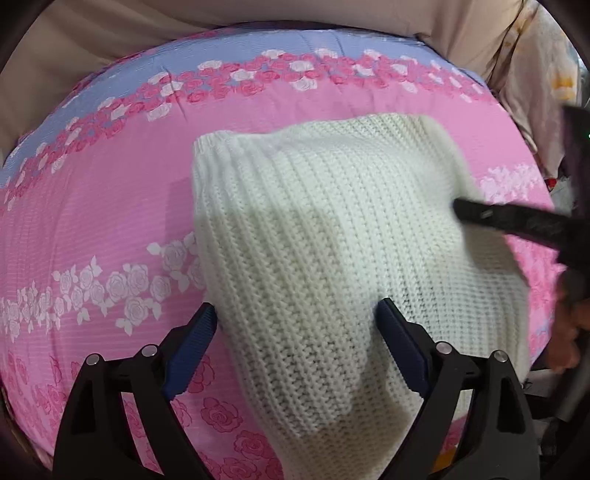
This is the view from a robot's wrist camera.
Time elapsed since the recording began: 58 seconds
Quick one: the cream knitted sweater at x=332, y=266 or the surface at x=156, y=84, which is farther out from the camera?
surface at x=156, y=84

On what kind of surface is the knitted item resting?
A pink and blue floral fabric

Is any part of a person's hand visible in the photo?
Yes, part of a hand is visible at the right edge.

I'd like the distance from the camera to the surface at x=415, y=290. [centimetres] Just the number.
11.4

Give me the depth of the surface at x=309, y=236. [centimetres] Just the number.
11.0

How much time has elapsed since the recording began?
58 seconds have elapsed since the recording began.

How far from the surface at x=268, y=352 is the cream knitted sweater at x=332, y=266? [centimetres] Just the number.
5.1

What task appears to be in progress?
A folded knitted item appears to be being handled or arranged with grippers.

